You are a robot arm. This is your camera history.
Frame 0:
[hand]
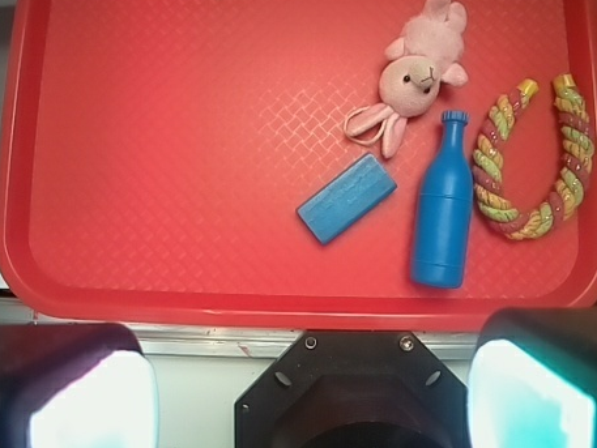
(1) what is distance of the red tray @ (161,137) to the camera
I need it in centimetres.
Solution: about 29.9 centimeters
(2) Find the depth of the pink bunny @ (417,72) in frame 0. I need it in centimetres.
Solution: about 26.6 centimeters
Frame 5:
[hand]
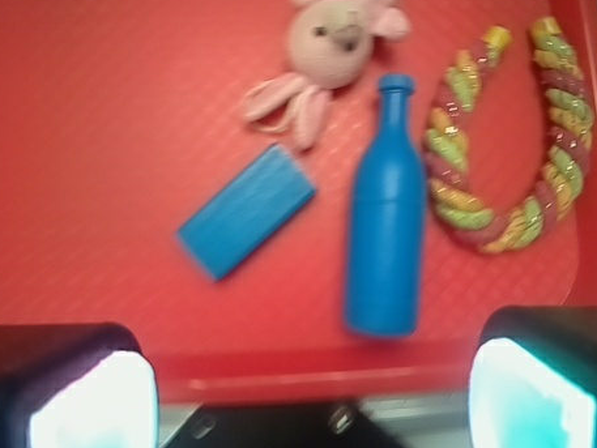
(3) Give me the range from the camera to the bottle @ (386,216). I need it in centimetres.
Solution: about 17.9 centimeters
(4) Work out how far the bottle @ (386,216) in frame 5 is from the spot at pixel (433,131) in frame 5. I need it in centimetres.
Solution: about 5.0 centimeters
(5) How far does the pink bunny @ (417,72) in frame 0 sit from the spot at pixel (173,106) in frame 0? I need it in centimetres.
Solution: about 16.8 centimeters
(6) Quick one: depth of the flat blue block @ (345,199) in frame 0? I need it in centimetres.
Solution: about 27.9 centimeters
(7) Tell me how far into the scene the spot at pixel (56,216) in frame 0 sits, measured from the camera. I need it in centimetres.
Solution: about 29.9 centimeters
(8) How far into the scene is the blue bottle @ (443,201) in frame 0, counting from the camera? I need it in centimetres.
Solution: about 26.3 centimeters
